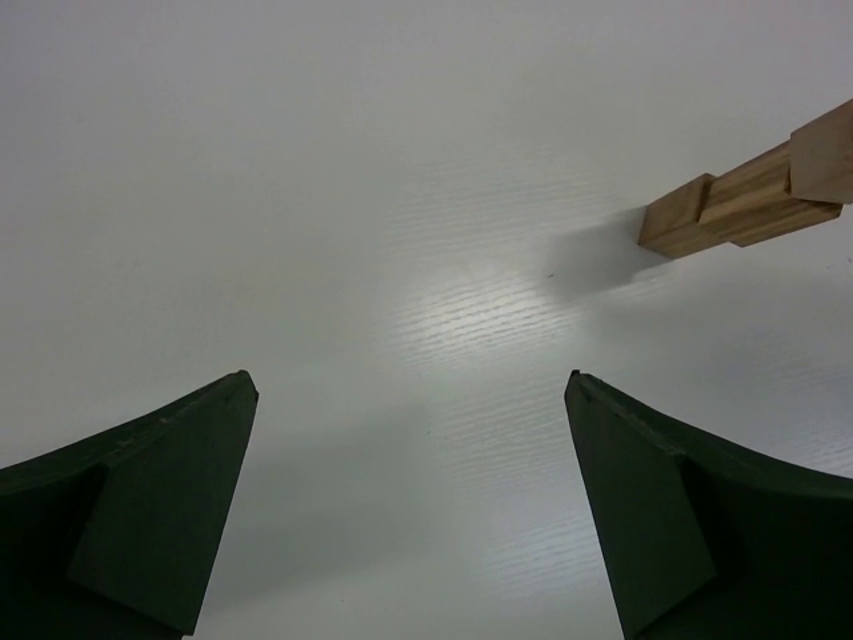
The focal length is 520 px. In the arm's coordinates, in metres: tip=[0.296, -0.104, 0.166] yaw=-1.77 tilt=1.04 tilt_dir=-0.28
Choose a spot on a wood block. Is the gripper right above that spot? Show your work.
Wood block: pixel (821, 146)
Spot straight below the gripper: (379, 396)
Offset right in the image ~ 0.170 m
Offset up in the image ~ 0.097 m
Image right, in the arm's axes = (cos(yaw), sin(yaw)) = (cos(-1.77), sin(-1.77)) = (-0.198, -0.980)
Image up, in the arm's axes = (-sin(yaw), cos(yaw)) = (0.980, -0.198)
Move = offset right * image right + offset up * image up = 0.170 * (-0.198, -0.980) + 0.097 * (0.980, -0.198) = (0.061, -0.186) m
Goal = tip + move = (0.296, -0.104) + (0.061, -0.186) = (0.357, -0.290) m
Length of the move = sqrt(0.061**2 + (-0.186)**2) = 0.196 m
Lined up (within 0.02 m)? 0.196 >= 0.02, so no
